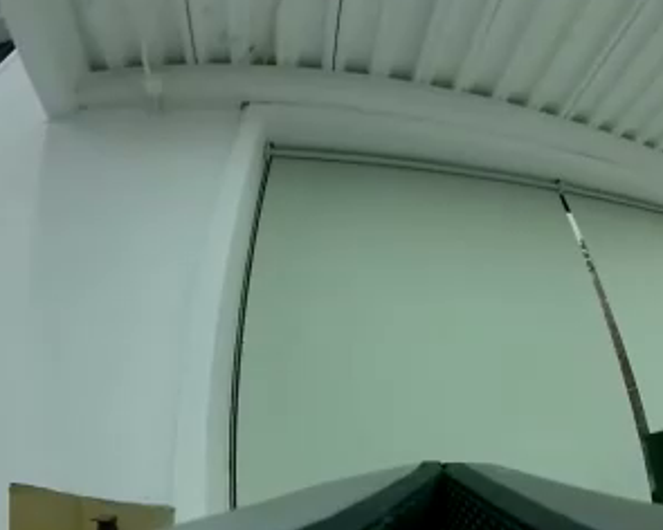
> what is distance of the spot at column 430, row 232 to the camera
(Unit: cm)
155.6cm.
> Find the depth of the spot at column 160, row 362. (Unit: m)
1.030m.
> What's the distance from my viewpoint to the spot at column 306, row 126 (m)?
1.716m.
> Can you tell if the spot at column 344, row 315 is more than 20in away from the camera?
Yep.
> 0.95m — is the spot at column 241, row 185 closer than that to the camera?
Nope.
